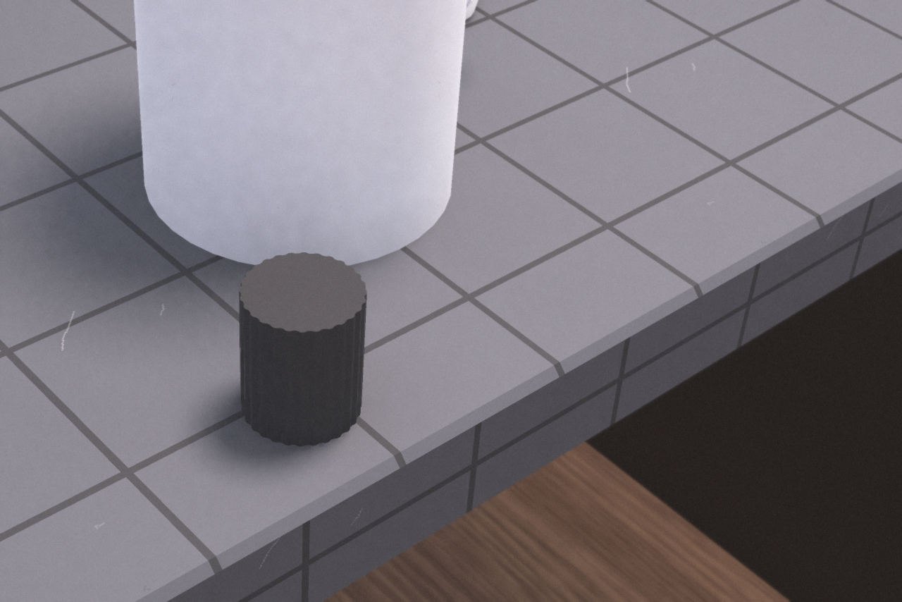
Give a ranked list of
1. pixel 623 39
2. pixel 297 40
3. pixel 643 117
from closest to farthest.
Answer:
pixel 297 40
pixel 643 117
pixel 623 39

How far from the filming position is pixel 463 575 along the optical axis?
1226mm

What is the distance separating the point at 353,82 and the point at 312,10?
0.019m

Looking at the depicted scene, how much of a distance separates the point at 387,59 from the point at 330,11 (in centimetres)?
1.8

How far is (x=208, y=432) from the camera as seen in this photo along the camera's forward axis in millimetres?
331

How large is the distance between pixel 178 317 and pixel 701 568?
94.3 cm

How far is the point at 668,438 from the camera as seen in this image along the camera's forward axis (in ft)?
4.142

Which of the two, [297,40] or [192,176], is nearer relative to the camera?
[297,40]

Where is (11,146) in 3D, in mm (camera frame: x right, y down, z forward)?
(-106, -37, 403)

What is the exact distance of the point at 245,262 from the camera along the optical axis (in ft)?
1.226

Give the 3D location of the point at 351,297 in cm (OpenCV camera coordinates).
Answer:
(-1.9, -0.1, 32.0)

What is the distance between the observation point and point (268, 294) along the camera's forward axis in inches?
12.57

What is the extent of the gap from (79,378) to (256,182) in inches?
2.23

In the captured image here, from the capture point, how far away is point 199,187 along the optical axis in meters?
0.366

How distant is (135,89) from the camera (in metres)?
0.426

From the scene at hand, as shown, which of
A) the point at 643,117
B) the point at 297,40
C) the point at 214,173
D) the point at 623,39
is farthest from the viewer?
the point at 623,39

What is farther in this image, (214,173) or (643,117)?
(643,117)

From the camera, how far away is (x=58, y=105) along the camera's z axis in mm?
418

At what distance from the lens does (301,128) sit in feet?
1.148

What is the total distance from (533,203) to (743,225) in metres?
0.050

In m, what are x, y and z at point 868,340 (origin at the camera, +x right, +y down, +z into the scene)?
(0.267, 0.025, 1.069)

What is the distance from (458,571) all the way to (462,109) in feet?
2.745

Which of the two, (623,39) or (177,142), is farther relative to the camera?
(623,39)
